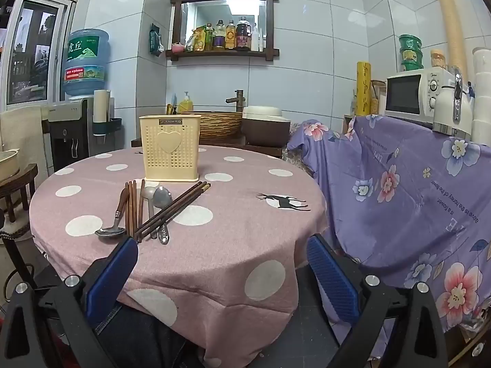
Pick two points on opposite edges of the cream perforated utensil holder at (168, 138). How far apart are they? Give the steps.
Actual span ≈ 13.1 cm
Edges: (142, 148), (198, 148)
Span in the image = 198 - 142 = 56 px
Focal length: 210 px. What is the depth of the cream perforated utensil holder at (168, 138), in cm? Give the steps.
Distance from the camera = focal length × actual span / span in the image = 210 × 13.1 / 56 = 49.1 cm
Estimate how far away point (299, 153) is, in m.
0.928
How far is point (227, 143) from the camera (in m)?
1.001
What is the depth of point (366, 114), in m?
1.026
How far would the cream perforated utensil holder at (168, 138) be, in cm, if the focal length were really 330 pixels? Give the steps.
Distance from the camera = focal length × actual span / span in the image = 330 × 13.1 / 56 = 77.2 cm
